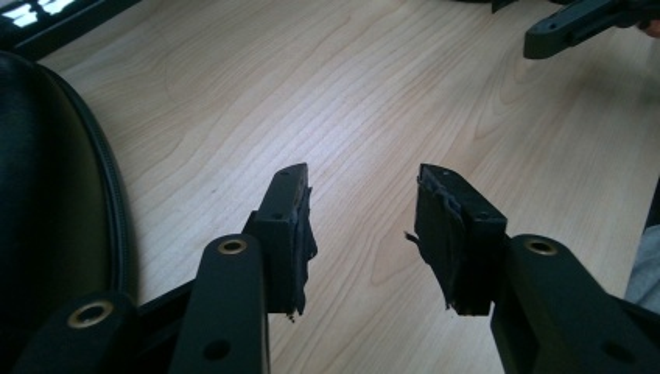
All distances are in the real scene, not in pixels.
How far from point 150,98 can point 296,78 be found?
88mm

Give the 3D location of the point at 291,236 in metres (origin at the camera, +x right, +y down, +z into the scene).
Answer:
(-0.008, 0.011, 0.077)

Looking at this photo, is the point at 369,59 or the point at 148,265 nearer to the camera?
the point at 148,265

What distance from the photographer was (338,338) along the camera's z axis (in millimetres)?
161

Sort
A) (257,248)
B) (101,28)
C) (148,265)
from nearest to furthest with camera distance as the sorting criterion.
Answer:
(257,248) < (148,265) < (101,28)

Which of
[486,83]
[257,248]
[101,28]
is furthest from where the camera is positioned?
[486,83]

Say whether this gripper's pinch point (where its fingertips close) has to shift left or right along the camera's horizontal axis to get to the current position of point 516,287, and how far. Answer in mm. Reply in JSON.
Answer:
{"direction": "right", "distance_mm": 26}

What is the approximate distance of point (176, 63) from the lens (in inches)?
8.05

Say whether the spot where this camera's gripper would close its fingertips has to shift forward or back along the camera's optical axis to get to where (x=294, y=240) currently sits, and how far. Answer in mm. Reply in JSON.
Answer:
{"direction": "back", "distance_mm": 33}

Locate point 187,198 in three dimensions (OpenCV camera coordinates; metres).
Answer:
(-0.072, 0.006, 0.173)

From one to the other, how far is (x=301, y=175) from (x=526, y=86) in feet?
0.806

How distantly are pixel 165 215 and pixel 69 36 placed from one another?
0.126 meters

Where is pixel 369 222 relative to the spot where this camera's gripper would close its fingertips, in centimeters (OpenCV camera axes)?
(1.2, 1.3, 7.6)

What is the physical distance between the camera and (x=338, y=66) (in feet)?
0.757

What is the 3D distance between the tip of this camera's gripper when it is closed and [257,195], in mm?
84

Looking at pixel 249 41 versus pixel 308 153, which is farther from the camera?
pixel 249 41

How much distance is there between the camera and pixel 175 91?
7.74 inches

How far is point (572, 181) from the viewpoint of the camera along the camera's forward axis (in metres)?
0.234

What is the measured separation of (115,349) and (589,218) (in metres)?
0.270

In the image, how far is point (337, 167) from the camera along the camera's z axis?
199 millimetres

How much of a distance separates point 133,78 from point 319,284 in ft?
0.518

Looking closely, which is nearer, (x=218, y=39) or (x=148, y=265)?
(x=148, y=265)

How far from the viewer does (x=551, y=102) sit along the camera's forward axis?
26.4cm

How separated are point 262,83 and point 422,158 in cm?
11.2

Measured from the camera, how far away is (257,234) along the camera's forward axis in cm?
7.5

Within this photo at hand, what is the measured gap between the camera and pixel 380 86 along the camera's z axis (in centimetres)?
23.1

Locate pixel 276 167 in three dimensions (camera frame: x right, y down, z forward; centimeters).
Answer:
(-2.9, -1.0, 19.0)
